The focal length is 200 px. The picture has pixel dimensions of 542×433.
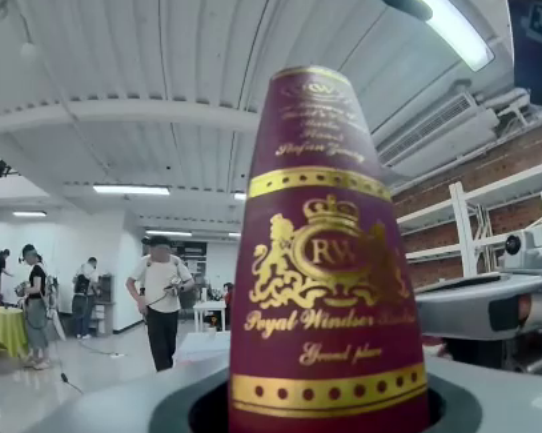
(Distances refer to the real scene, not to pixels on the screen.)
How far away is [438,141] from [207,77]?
232.4 cm

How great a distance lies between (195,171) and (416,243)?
3.472 metres

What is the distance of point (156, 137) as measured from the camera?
243.4 centimetres

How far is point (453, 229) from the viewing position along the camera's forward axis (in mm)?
1760

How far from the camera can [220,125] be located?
6.614 ft

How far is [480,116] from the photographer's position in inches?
45.48

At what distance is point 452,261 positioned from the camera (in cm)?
171.1

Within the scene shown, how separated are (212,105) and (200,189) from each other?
2090 millimetres

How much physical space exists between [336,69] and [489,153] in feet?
6.129

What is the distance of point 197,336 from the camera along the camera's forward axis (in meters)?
1.772

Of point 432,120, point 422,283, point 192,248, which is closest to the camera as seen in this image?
point 432,120

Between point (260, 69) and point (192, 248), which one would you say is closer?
point (260, 69)

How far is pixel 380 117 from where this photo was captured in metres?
1.917

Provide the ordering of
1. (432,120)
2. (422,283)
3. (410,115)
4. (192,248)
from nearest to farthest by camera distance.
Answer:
1. (432,120)
2. (410,115)
3. (422,283)
4. (192,248)

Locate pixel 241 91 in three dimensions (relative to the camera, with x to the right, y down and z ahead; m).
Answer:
(-0.311, -1.192, 1.843)

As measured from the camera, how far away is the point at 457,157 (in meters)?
1.734

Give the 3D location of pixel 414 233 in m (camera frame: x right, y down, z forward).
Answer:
(1.961, 0.188, 2.312)

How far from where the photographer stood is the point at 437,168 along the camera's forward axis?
199.7 centimetres

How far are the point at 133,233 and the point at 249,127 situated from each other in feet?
14.057

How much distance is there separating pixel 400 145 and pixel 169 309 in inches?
120.01

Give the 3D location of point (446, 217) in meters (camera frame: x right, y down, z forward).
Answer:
(1.984, -0.055, 1.768)

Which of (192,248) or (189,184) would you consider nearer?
(189,184)

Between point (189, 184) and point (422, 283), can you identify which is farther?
point (189, 184)
